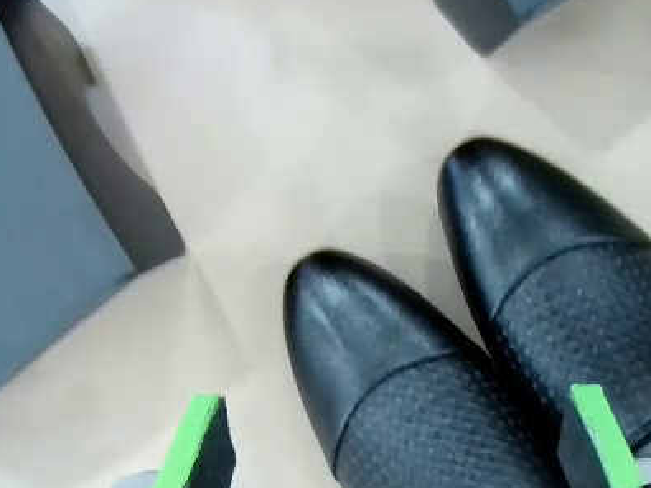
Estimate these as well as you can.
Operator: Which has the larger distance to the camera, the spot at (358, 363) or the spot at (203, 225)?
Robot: spot at (203, 225)
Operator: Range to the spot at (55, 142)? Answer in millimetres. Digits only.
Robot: 227
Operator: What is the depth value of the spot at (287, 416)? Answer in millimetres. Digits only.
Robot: 271
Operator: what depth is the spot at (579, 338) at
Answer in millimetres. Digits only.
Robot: 192
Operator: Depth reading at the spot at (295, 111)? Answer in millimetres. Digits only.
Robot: 288
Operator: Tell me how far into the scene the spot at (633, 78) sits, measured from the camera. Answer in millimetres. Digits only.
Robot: 253
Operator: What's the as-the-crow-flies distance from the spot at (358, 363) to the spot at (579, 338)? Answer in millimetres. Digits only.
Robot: 82
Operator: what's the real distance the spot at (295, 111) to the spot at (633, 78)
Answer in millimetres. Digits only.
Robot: 166
